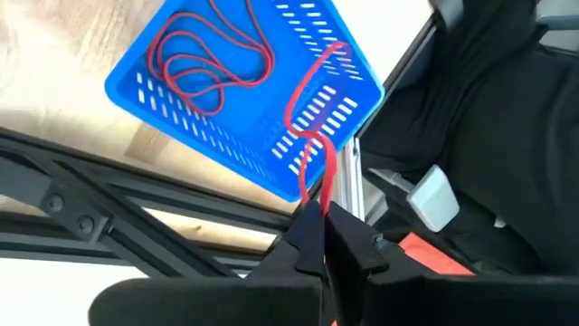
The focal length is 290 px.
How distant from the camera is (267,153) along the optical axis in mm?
250

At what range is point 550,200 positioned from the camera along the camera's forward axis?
560 mm

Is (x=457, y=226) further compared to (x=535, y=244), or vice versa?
(x=457, y=226)

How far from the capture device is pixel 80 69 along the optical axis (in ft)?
0.539

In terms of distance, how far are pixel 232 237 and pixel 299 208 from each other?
0.255 feet

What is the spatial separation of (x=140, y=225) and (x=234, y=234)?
0.146m

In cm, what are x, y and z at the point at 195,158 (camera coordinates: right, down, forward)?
(-7.7, -0.6, 23.5)

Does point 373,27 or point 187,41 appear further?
point 373,27

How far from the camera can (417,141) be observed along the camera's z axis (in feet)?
2.282

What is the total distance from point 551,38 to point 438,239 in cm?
54.3

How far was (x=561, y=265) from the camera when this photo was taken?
0.596 m

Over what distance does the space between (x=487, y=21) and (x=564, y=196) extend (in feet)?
1.286

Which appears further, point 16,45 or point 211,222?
point 211,222

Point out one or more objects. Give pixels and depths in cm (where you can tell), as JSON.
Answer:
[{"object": "red rubber band", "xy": [329, 161]}, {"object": "blue basket", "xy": [163, 95], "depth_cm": 18.1}]

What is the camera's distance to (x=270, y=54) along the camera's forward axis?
0.728ft

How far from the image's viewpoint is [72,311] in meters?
0.250

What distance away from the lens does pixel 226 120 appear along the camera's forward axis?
0.761ft

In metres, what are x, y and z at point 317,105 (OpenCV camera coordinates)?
(0.022, -0.053, 0.257)
